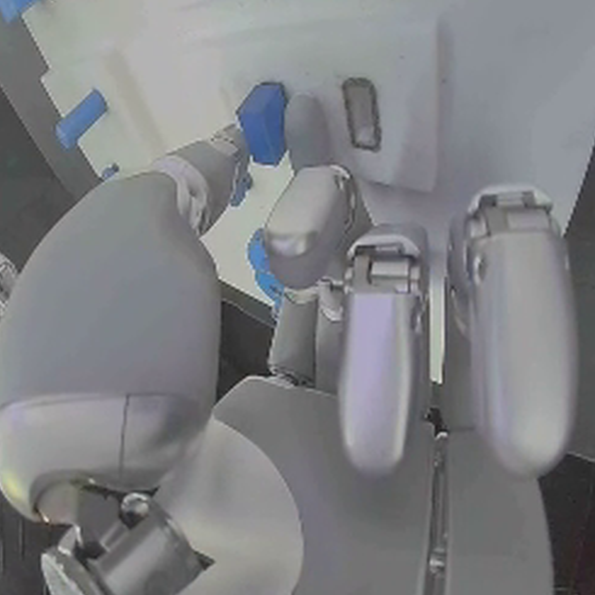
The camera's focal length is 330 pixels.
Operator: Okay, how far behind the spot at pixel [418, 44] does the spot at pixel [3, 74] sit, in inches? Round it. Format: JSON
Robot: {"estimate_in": 10}
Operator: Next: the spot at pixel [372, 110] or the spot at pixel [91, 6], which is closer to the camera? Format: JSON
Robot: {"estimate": "spot at pixel [372, 110]"}
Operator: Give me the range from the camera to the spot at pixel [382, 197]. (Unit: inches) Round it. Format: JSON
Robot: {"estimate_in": 5}
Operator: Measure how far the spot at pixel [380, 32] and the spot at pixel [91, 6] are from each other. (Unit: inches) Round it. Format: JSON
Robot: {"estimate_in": 7}
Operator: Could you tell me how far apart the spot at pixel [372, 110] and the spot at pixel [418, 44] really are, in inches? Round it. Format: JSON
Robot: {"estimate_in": 1}
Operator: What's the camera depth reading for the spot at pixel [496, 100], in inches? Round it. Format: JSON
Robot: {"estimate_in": 3}
